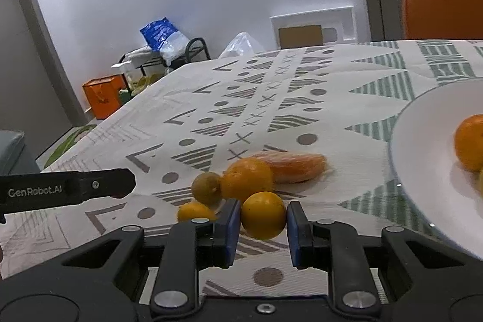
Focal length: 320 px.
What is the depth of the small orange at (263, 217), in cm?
13.1
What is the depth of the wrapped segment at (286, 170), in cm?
25.0
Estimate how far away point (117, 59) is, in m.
2.294
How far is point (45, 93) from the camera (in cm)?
232.4
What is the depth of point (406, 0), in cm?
57.6
